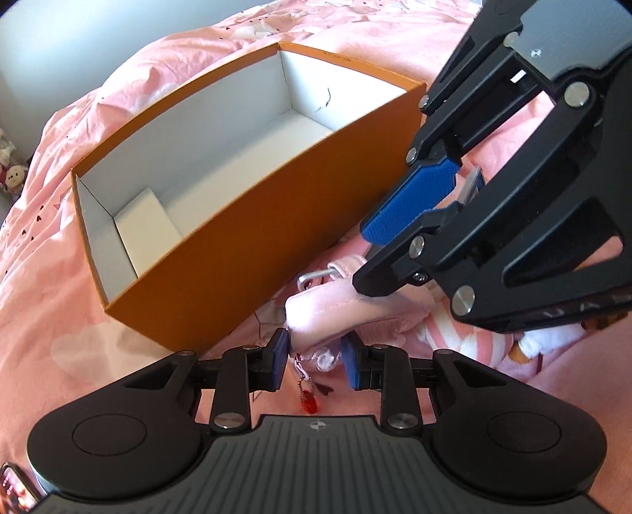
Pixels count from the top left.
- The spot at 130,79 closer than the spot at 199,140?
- no
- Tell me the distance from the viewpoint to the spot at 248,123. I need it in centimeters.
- 36.4 cm
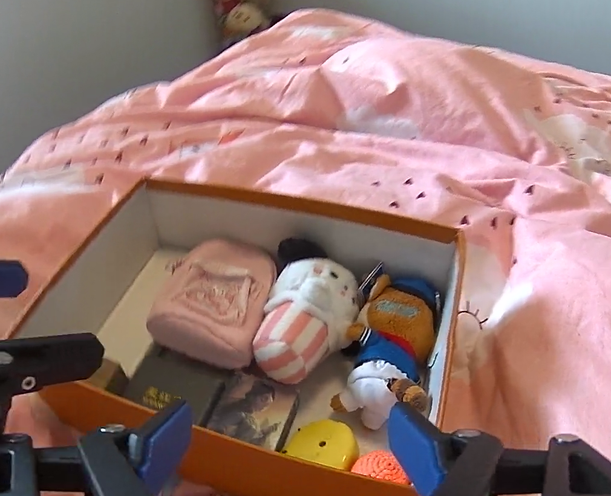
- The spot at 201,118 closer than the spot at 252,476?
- no
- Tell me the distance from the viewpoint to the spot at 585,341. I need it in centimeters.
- 29.2 cm
